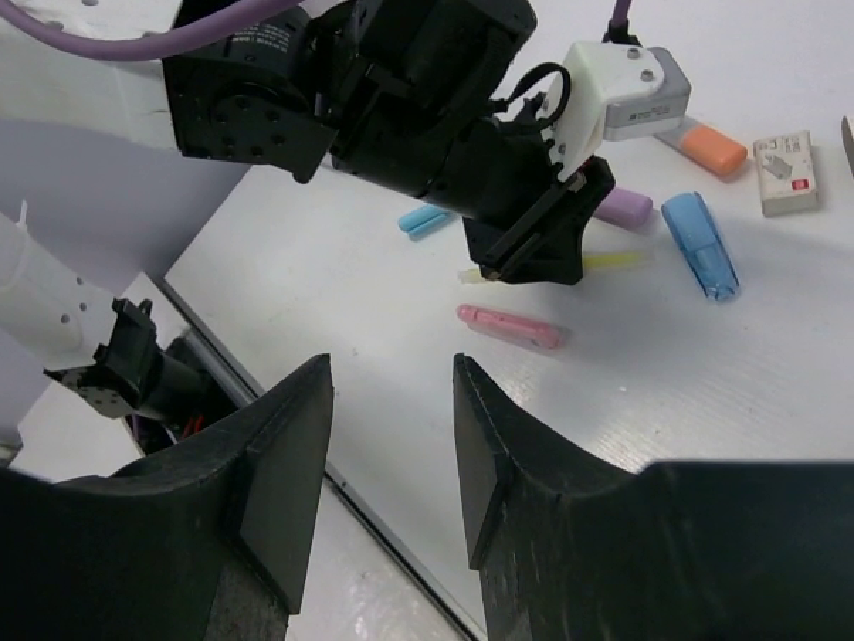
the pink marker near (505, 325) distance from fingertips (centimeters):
27.5
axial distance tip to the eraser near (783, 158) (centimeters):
21.8
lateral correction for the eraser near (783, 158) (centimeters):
24.4 right
